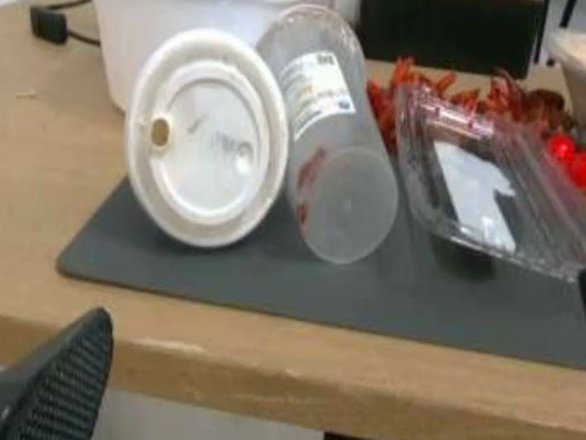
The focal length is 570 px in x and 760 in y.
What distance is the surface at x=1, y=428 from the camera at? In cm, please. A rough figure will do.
8 cm

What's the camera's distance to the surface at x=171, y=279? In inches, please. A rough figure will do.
11 in

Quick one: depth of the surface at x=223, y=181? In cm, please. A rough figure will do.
29 cm

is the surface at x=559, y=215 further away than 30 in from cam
no

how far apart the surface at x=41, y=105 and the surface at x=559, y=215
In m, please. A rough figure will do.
0.39 m

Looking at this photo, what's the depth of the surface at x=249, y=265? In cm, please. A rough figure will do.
30 cm

